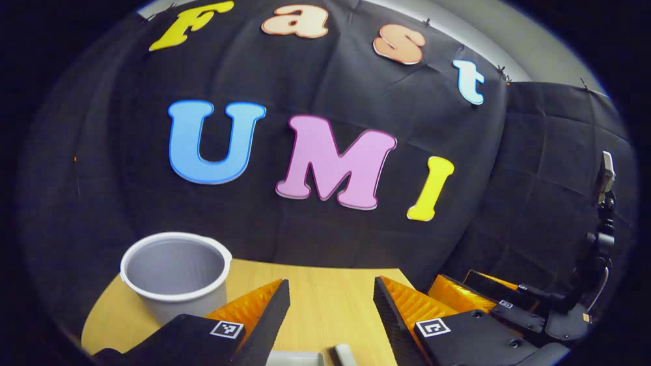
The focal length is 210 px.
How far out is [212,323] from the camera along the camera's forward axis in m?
0.062

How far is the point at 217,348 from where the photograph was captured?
0.046 m

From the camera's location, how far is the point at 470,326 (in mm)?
52

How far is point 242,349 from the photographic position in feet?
0.180

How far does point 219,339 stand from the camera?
52 millimetres

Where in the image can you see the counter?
(315,294)

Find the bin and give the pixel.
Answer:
(175, 277)

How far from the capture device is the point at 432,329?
0.057m
